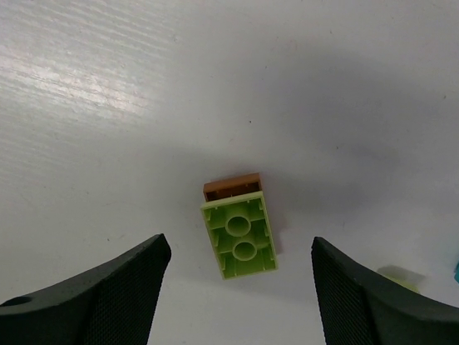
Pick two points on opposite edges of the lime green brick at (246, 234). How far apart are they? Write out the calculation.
Actual size ≈ 3.2 cm
Edges: (211, 242), (270, 229)
Apparent size = sqrt((270 - 211)^2 + (242 - 229)^2) = 60 px
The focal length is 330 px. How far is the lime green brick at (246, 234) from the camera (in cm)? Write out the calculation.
Depth = focal length * actual size / apparent size = 330 * 3.2 / 60 = 17.6 cm
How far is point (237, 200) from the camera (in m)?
0.164
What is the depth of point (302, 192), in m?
0.192
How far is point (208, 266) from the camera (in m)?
0.214
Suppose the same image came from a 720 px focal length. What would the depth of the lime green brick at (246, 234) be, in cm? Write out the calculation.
Depth = focal length * actual size / apparent size = 720 * 3.2 / 60 = 38.4 cm
